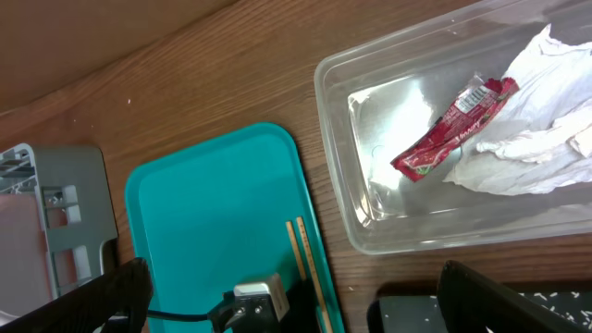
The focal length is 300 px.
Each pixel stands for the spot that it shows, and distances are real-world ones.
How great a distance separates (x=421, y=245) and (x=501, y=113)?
160 millimetres

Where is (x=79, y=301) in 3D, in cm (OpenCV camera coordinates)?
(-4.7, 3.0, 6.5)

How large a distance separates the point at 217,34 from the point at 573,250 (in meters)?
0.502

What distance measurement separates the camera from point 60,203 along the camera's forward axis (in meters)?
0.445

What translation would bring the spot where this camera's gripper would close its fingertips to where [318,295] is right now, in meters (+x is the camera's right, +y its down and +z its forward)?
(0.032, 0.129, 0.282)

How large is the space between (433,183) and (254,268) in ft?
0.840

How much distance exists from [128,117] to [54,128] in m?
0.192

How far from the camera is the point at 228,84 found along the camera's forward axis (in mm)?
437

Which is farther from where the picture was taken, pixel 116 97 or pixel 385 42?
pixel 116 97

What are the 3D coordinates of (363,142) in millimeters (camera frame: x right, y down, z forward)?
(86, -27, 367)

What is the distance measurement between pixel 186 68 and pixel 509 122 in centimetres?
43.0

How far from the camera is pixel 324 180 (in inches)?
15.14

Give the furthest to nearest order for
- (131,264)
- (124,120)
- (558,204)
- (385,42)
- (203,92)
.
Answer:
(124,120)
(203,92)
(558,204)
(385,42)
(131,264)

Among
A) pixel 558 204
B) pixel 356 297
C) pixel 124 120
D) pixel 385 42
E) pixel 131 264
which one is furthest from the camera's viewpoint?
pixel 124 120

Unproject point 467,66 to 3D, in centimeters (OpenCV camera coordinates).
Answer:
(19.2, -10.9, 32.8)

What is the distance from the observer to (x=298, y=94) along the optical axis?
1.310 feet

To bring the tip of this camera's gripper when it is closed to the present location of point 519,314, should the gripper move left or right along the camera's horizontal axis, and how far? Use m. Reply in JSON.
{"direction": "right", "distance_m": 0.047}

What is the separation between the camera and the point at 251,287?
0.271 metres

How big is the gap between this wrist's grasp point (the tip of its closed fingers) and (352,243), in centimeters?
28.1

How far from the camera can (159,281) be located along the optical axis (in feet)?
1.548

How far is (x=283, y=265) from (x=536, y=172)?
302 millimetres

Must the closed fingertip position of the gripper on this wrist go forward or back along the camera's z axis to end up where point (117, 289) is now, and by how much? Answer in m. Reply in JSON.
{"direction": "back", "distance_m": 0.017}

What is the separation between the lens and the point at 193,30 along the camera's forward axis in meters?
0.460

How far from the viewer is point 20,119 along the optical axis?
604mm

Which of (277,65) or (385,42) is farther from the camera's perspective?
(277,65)

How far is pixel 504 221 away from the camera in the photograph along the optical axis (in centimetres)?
31.3

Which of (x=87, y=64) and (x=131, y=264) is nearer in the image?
(x=131, y=264)
